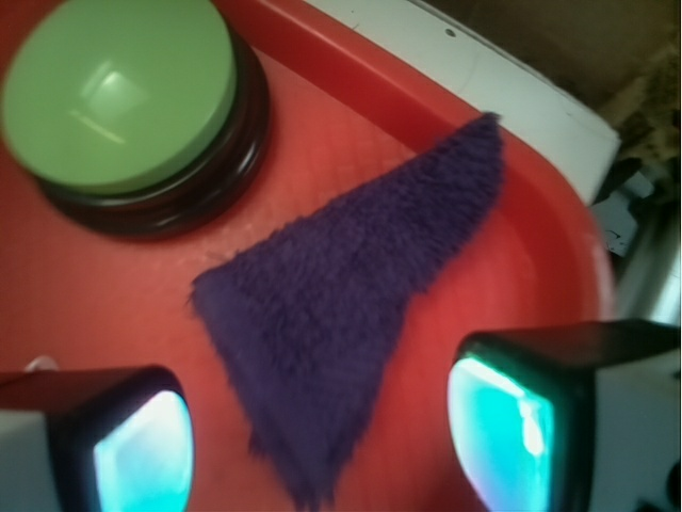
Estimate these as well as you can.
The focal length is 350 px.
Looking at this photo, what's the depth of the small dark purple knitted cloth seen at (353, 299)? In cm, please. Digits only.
10.3

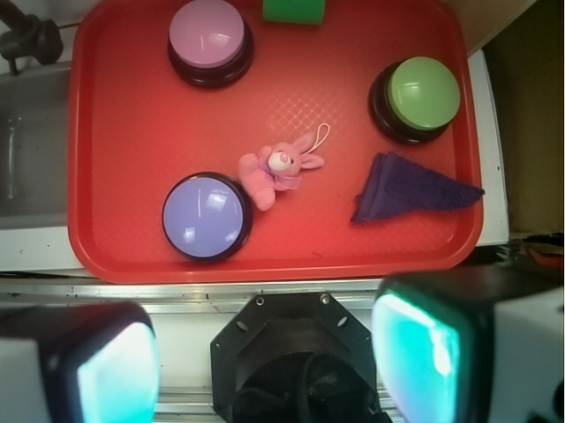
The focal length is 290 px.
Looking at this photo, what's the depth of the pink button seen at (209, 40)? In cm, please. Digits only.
27.6

